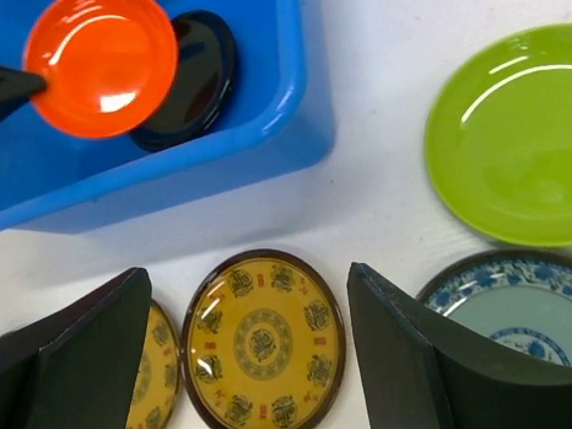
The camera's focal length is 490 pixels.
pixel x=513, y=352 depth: 3.2 inches
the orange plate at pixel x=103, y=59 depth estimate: 17.7 inches
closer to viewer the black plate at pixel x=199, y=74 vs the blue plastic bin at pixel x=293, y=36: the blue plastic bin
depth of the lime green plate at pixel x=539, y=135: 12.7 inches
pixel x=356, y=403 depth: 13.5 inches
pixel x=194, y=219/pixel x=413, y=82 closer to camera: pixel x=413, y=82
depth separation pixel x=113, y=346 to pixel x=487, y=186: 8.6 inches
